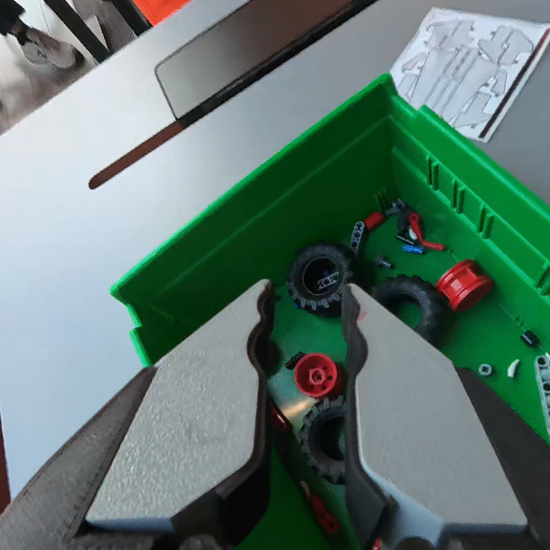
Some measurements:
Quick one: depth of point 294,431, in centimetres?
The depth is 28.3 cm.

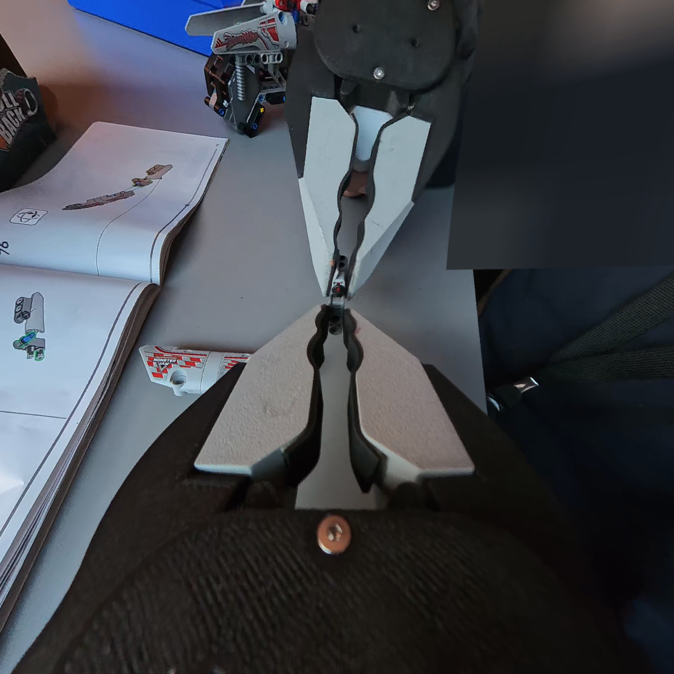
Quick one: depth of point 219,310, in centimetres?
The depth is 19.3 cm.

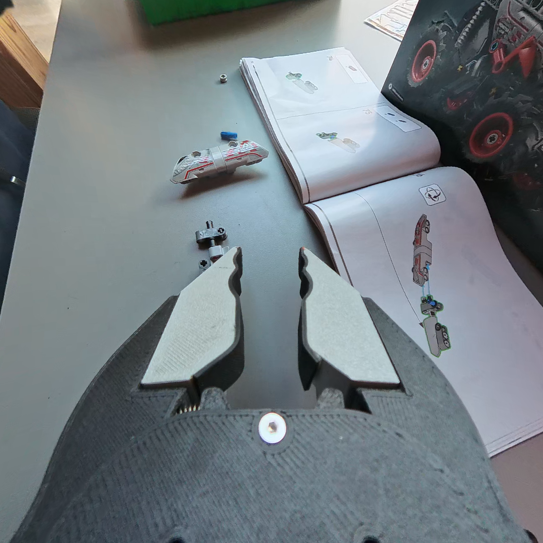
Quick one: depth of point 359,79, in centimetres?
The depth is 24.5 cm.

